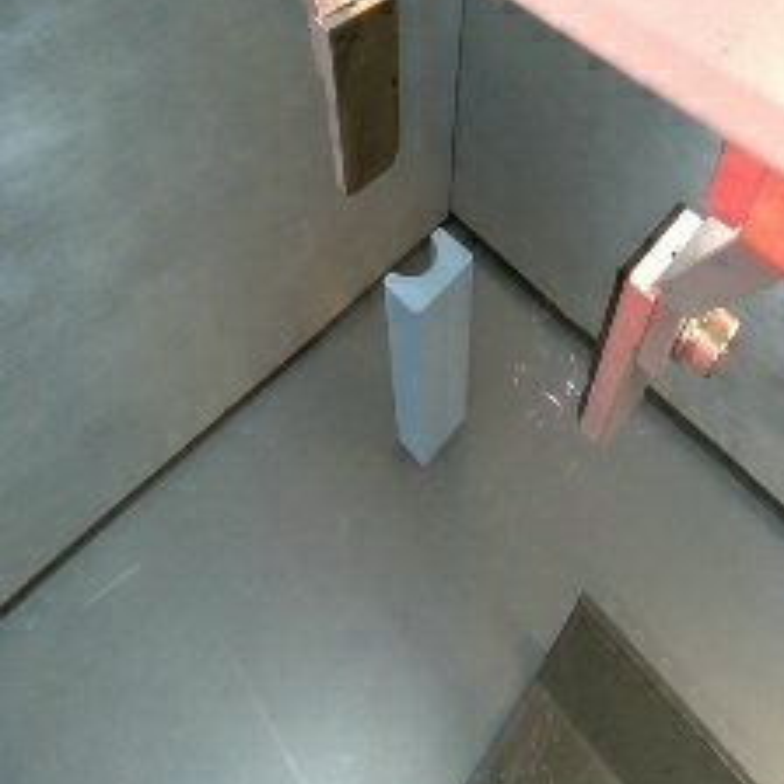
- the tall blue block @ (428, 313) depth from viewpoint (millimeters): 251
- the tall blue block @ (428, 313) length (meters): 0.10
